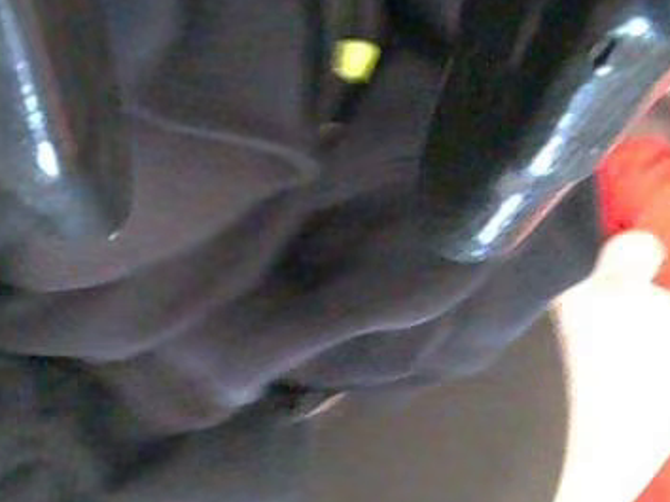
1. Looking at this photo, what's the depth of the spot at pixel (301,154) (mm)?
roughly 138 mm
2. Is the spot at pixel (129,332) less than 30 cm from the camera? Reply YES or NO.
YES
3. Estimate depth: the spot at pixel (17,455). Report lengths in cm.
roughly 17.3 cm
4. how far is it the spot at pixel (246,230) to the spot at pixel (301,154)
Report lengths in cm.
roughly 2.2 cm
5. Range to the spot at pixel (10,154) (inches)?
roughly 2.8 in
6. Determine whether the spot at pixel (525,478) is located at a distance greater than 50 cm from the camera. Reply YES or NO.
NO
